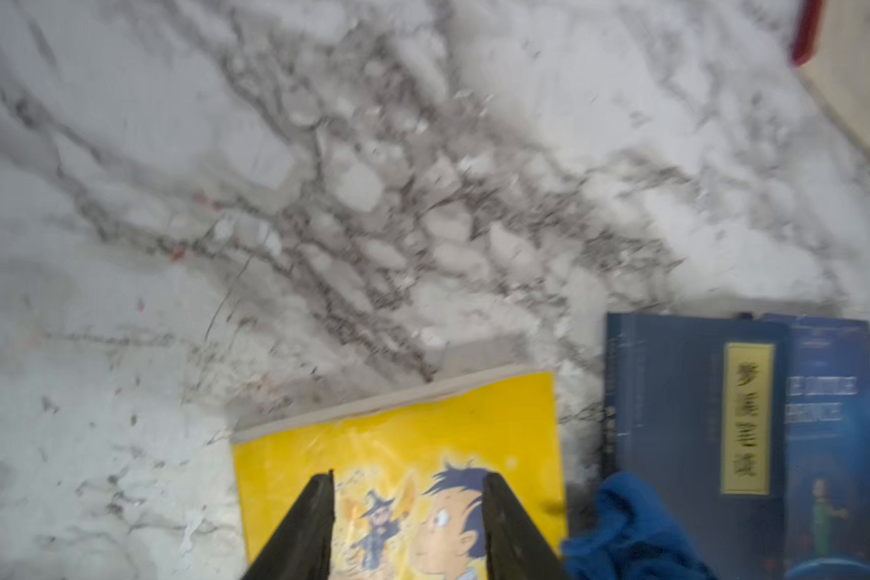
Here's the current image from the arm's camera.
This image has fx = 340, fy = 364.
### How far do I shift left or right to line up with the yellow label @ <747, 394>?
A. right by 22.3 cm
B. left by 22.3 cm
A.

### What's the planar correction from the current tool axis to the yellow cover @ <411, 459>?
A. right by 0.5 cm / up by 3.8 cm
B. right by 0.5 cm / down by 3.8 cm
B.

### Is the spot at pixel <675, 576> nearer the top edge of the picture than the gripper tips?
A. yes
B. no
B.

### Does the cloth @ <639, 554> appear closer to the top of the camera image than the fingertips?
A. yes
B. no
B.

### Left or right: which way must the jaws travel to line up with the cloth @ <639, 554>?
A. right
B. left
A.

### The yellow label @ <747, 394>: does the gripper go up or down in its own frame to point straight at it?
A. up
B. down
B.

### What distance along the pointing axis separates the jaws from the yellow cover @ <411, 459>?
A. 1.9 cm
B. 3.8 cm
B.

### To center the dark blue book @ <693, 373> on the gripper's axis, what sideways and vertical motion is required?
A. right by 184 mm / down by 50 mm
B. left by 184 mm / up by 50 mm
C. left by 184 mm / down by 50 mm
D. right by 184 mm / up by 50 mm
A.

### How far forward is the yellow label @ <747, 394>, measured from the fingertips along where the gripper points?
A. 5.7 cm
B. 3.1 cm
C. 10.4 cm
C.

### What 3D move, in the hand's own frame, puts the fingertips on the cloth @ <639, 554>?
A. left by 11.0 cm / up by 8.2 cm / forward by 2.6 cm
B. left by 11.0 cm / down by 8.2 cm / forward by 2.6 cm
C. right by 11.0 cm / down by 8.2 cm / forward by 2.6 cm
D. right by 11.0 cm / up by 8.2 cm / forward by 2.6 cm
C.

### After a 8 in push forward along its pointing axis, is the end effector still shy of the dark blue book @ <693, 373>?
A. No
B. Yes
A.

